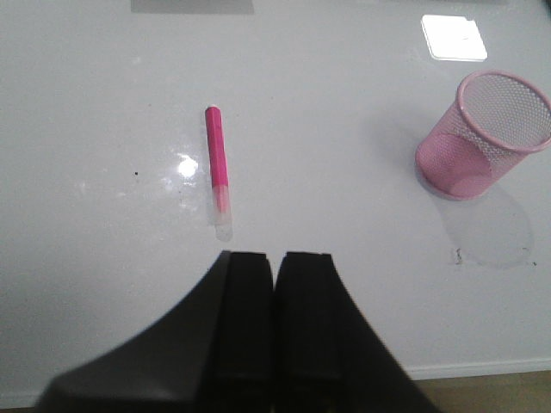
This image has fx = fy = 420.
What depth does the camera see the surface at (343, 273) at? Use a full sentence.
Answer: Relative to the camera, the surface at (343, 273) sits at a depth of 377 millimeters.
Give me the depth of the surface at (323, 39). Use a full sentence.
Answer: In camera coordinates, the surface at (323, 39) has a depth of 520 millimeters.
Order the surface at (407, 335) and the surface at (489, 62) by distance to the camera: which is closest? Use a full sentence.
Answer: Comparing the surface at (407, 335) with the surface at (489, 62), the nearer to the camera is the surface at (407, 335).
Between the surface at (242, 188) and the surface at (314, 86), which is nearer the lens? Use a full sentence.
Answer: In the depth comparison of the surface at (314, 86) and the surface at (242, 188), the closer one is the surface at (242, 188).
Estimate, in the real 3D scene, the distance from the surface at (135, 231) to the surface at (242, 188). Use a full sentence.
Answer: Measured point to point, the surface at (135, 231) and the surface at (242, 188) are 104 millimeters apart.
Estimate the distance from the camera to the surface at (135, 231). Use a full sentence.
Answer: The surface at (135, 231) appears at a camera distance of 372 millimeters.
